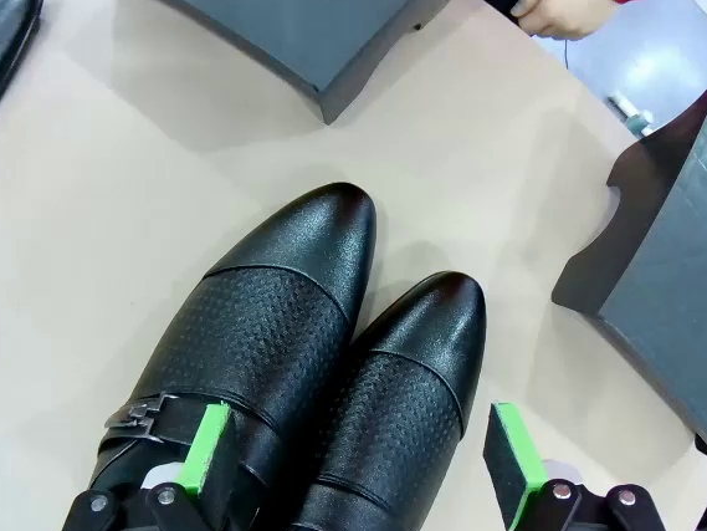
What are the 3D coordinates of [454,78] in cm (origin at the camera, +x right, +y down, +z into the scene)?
(7.4, -13.9, 31.0)

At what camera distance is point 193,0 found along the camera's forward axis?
8.65 inches

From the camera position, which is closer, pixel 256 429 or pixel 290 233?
pixel 256 429

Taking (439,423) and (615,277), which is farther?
(615,277)

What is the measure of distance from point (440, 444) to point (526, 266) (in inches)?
5.53

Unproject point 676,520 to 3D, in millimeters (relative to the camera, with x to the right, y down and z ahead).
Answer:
(285, 219, 274)

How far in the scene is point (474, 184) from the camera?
0.294 m

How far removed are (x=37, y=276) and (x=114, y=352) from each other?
0.239 ft

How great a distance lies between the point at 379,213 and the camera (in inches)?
10.97

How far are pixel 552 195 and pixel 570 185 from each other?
22mm

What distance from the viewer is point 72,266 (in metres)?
0.239

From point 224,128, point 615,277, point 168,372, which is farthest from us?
point 224,128

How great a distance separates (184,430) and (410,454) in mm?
100

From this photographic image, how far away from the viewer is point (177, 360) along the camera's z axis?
0.620 ft

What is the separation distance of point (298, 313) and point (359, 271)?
0.044 metres

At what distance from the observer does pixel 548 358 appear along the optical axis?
0.279 metres

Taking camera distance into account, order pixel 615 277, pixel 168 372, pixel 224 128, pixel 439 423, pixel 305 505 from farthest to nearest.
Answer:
pixel 224 128 > pixel 615 277 > pixel 439 423 > pixel 168 372 > pixel 305 505

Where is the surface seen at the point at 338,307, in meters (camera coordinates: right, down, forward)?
(-0.007, 0.020, 0.216)

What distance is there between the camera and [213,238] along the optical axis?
0.258 m

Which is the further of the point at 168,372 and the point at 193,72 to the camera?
the point at 193,72

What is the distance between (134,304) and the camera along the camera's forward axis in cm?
24.2

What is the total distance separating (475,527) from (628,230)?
8.46 inches

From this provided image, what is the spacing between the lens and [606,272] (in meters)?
0.245
